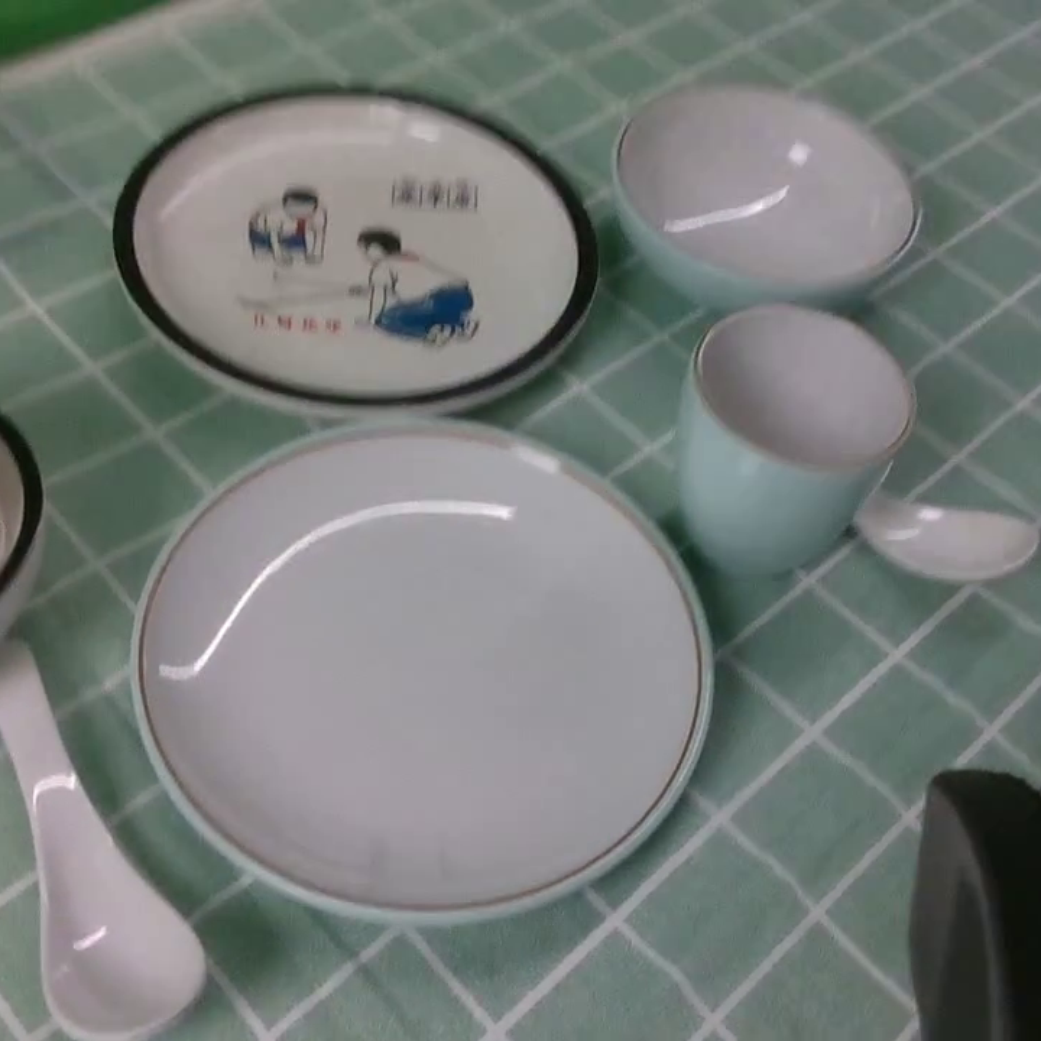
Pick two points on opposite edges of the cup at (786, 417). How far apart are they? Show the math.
Physical size ≈ 9.3 cm
Opposite edges: (705, 557), (844, 320)
Size in the image = √((844 − 705)² + (557 − 320)²) = 275 px
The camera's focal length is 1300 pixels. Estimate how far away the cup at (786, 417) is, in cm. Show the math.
Distance = focal length × physical size / size in the image = 1300 × 9.3 / 275 = 44.0 cm
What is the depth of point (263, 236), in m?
0.534
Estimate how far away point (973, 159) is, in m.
0.648
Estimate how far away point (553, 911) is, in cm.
38.3
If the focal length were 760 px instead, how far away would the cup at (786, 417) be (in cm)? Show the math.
Distance = focal length × physical size / size in the image = 760 × 9.3 / 275 = 25.7 cm
